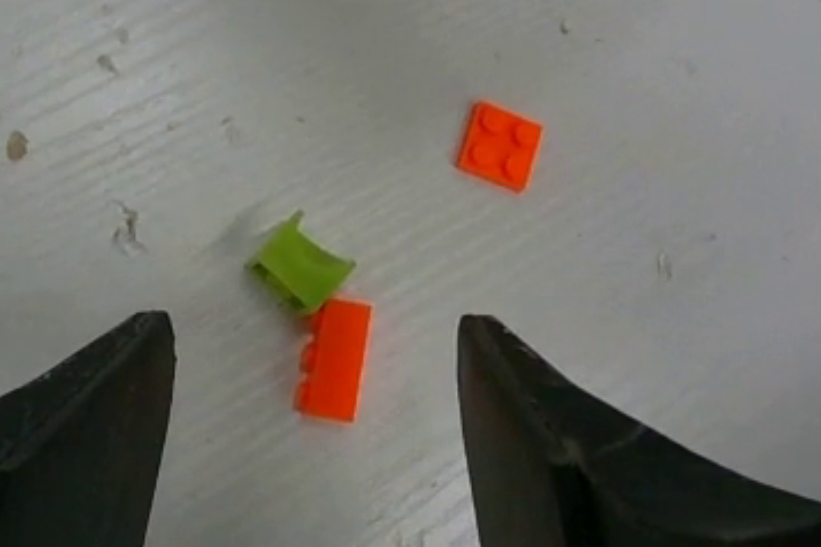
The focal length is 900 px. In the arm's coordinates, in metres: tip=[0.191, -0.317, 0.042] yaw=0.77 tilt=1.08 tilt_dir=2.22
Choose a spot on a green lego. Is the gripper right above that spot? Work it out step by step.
Green lego: at (302, 274)
Spot straight below the gripper: (293, 346)
Error right in the picture: about 0.000 m
Error up in the picture: about 0.014 m
Picture right, in the arm's axes = (cos(yaw), sin(yaw)) = (cos(0.77), sin(0.77)) = (0.718, 0.696)
Picture up, in the arm's axes = (-sin(yaw), cos(yaw)) = (-0.696, 0.718)
Move = error right * picture right + error up * picture up = 0.000 * (0.718, 0.696) + 0.014 * (-0.696, 0.718) = (-0.010, 0.010) m
Goal = tip + move = (0.191, -0.317) + (-0.010, 0.010) = (0.181, -0.307) m
Distance to move = sqrt((-0.010)^2 + 0.010^2) = 0.014 m
Lined up (within 0.02 m)? 0.014 < 0.02, so yes
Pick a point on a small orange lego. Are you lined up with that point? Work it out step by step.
Small orange lego: at (502, 141)
Spot straight below the gripper: (293, 346)
Error right in the picture: about 0.045 m
Error up in the picture: about 0.045 m
Picture right, in the arm's axes = (cos(yaw), sin(yaw)) = (cos(0.77), sin(0.77)) = (0.718, 0.696)
Picture up, in the arm's axes = (-sin(yaw), cos(yaw)) = (-0.696, 0.718)
Move = error right * picture right + error up * picture up = 0.045 * (0.718, 0.696) + 0.045 * (-0.696, 0.718) = (0.001, 0.064) m
Goal = tip + move = (0.191, -0.317) + (0.001, 0.064) = (0.192, -0.253) m
Distance to move = sqrt(0.001^2 + 0.064^2) = 0.064 m
Lined up (within 0.02 m)? 0.064 >= 0.02, so no
